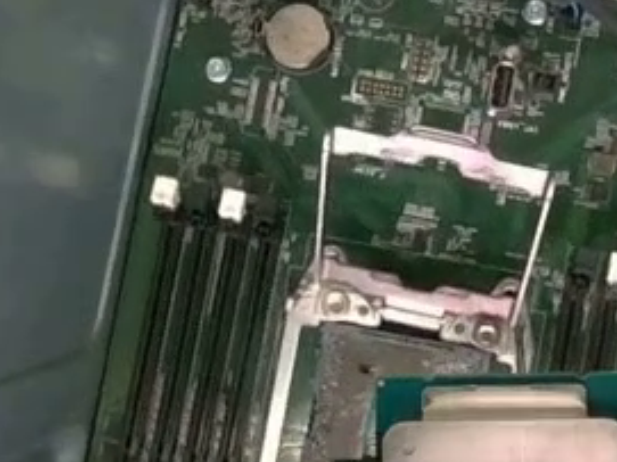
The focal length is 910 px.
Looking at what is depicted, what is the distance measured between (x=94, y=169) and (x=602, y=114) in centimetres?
15.0

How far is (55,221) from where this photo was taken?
24.9 cm

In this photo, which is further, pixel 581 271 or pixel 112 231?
pixel 112 231

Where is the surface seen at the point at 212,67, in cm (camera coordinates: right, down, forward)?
(-2.9, -5.1, 28.7)

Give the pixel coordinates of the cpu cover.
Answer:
(395,146)

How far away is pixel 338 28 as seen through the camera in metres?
0.281

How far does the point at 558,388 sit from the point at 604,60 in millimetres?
137

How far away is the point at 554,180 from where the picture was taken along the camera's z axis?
270mm

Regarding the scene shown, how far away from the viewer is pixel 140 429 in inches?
11.51

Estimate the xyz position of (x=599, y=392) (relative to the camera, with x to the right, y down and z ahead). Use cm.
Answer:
(5.4, 3.0, 16.5)

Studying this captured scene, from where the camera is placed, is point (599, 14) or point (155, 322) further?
point (155, 322)

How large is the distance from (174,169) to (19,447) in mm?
89

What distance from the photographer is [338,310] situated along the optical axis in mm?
276

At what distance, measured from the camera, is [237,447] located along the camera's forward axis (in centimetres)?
28.9

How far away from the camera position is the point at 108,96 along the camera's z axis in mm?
263

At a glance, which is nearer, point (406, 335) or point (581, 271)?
point (581, 271)

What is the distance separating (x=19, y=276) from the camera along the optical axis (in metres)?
0.235

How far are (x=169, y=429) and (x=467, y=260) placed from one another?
10.4 cm
